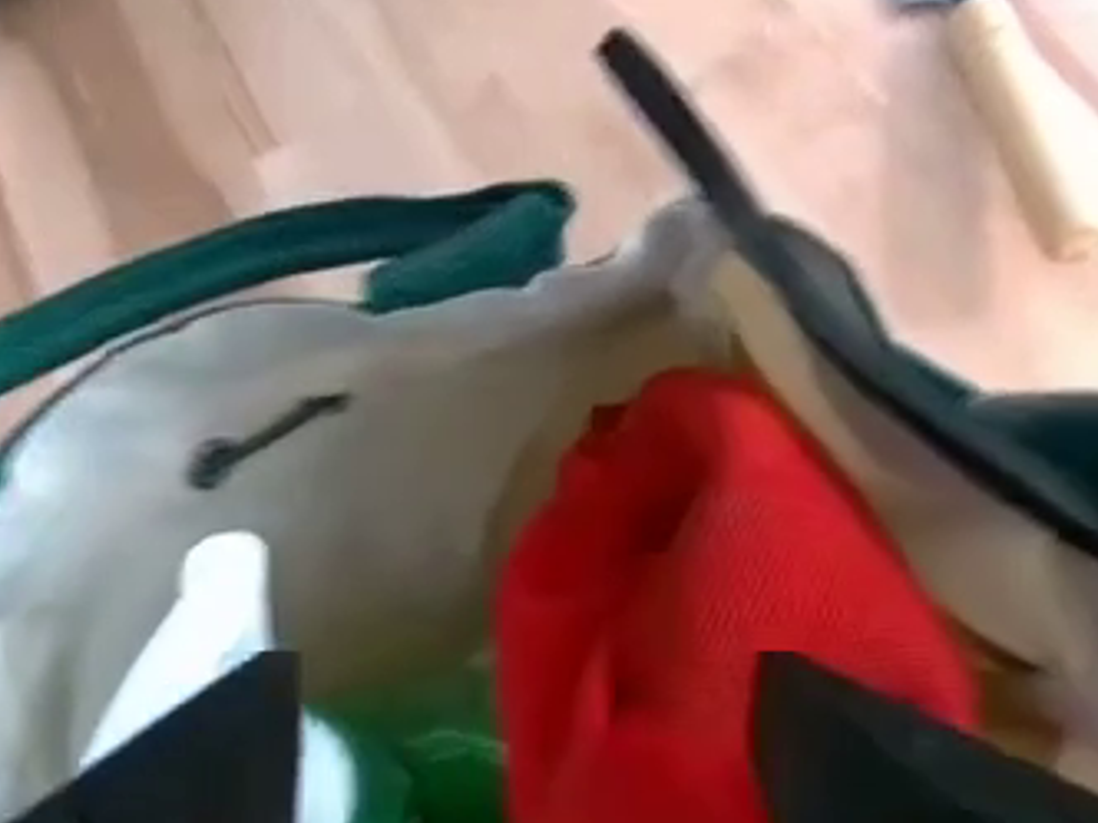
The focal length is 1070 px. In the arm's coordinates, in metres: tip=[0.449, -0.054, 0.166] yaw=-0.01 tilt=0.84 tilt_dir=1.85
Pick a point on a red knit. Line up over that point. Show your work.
Red knit: at (706, 556)
Going straight down, the gripper lands at: (585, 730)
Gap right in the picture ≈ 0.016 m
Gap up in the picture ≈ 0.019 m
Picture right, in the arm's axes = (cos(yaw), sin(yaw)) = (cos(-0.01), sin(-0.01)) = (1.000, -0.010)
Picture up, in the arm's axes = (-sin(yaw), cos(yaw)) = (0.010, 1.000)
Move = gap right * picture right + gap up * picture up = 0.016 * (1.000, -0.010) + 0.019 * (0.010, 1.000) = (0.016, 0.019) m
New position = tip + move = (0.449, -0.054) + (0.016, 0.019) = (0.465, -0.035) m
Distance to move = sqrt(0.016^2 + 0.019^2) = 0.025 m
Lined up already (within 0.02 m)? 0.025 >= 0.02, so no
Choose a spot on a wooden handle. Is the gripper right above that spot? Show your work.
Wooden handle: at (993, 47)
Going straight down, the gripper lands at: (585, 730)
Gap right in the picture ≈ 0.103 m
Gap up in the picture ≈ 0.216 m
Picture right, in the arm's axes = (cos(yaw), sin(yaw)) = (cos(-0.01), sin(-0.01)) = (1.000, -0.010)
Picture up, in the arm's axes = (-sin(yaw), cos(yaw)) = (0.010, 1.000)
Move = gap right * picture right + gap up * picture up = 0.103 * (1.000, -0.010) + 0.216 * (0.010, 1.000) = (0.105, 0.215) m
New position = tip + move = (0.449, -0.054) + (0.105, 0.215) = (0.554, 0.161) m
Distance to move = sqrt(0.105^2 + 0.215^2) = 0.239 m
Lined up (within 0.02 m)? 0.239 >= 0.02, so no
